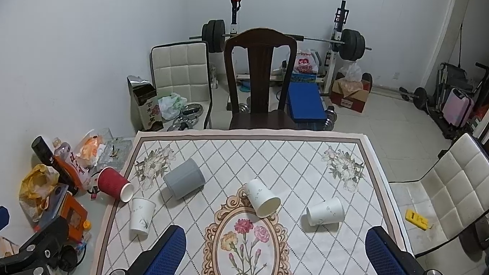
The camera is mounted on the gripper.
Which direction, left or right from the camera's perspective, does the white paper cup located at 263,200 travel if someone pushes it directly toward the grey cup located at 183,179? Left
If this photo were mirrored left-to-right, would the white paper cup located at 263,200 then appear to the right of the grey cup located at 183,179? No
